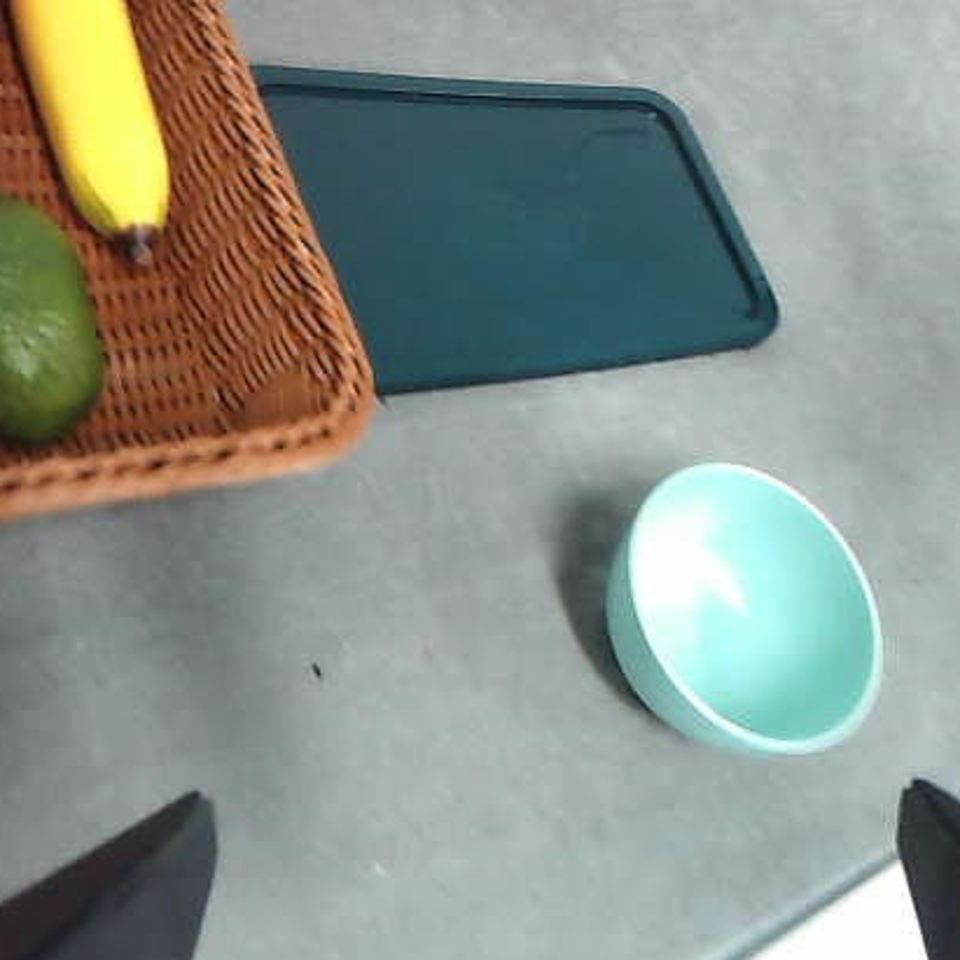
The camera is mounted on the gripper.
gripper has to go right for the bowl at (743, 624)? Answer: yes
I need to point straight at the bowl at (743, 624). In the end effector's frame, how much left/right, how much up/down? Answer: 0.081 metres right, 0.122 metres down
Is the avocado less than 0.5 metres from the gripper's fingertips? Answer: yes
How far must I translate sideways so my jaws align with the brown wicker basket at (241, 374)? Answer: 0.118 metres left
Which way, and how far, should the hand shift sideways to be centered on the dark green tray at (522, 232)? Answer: 0.020 metres left
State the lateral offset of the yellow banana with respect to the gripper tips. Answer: 0.170 metres left
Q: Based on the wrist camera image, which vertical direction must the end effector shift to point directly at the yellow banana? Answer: up
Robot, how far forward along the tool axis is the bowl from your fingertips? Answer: approximately 0.332 metres
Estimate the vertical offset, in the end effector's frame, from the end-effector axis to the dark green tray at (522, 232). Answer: 0.041 metres up
